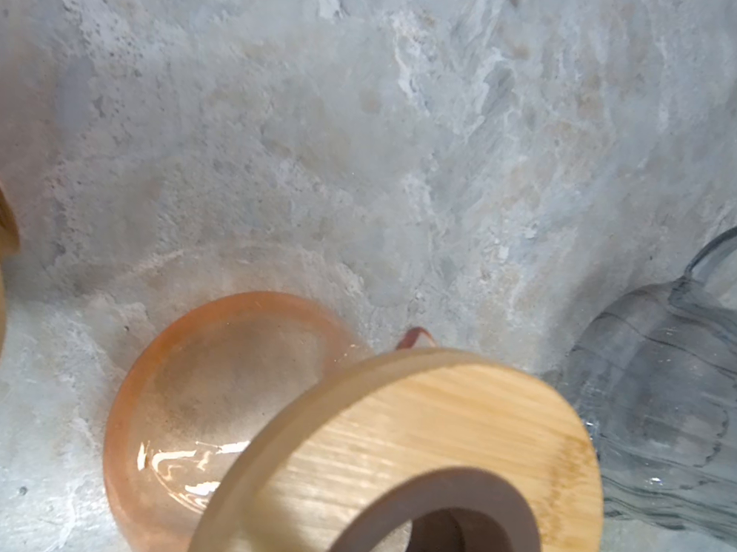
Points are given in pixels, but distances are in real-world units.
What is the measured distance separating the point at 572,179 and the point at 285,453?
0.211 m

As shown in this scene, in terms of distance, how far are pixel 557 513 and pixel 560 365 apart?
15.6 cm

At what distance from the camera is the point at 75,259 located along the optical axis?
0.473ft

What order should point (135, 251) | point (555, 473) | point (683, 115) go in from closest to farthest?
point (555, 473) < point (135, 251) < point (683, 115)

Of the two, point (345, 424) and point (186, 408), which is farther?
point (186, 408)

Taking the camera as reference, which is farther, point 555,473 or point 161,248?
point 161,248

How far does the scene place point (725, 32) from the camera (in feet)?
0.945

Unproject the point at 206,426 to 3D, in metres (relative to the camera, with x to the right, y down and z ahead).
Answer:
(-0.060, 0.052, 0.172)

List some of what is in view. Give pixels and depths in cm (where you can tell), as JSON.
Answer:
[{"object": "wooden collar", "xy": [395, 510], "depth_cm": 8.9}, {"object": "clear jug", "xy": [680, 417]}]

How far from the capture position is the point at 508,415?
4.00 inches

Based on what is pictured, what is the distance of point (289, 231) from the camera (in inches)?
7.17

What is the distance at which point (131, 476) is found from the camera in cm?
15.7

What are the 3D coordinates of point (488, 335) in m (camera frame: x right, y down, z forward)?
(0.051, 0.027, 0.239)

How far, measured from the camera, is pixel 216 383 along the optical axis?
0.566 feet

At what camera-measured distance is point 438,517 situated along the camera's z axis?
0.115 metres

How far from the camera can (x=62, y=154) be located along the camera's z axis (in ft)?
0.461

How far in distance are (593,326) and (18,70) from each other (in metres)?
0.243

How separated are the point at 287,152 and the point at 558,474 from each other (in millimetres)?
124
